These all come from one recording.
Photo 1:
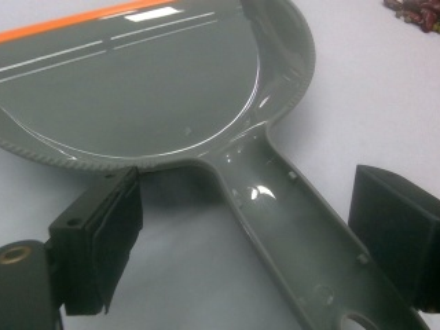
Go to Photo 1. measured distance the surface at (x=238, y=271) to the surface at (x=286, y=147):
7cm
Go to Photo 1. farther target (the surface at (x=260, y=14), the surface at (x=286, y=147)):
The surface at (x=260, y=14)
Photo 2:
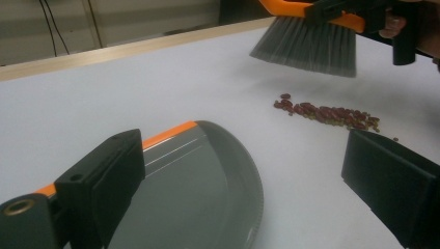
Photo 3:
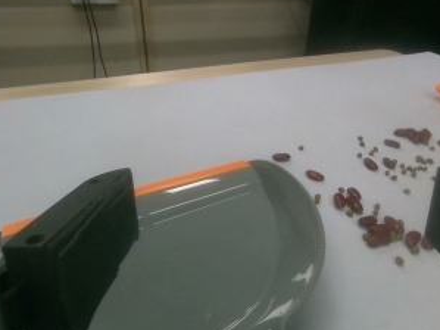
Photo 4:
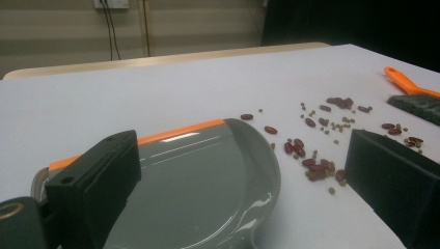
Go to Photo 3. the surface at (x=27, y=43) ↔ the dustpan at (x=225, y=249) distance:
132cm
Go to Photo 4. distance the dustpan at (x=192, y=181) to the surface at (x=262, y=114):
14cm
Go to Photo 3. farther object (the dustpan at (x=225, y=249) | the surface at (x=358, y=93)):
The surface at (x=358, y=93)
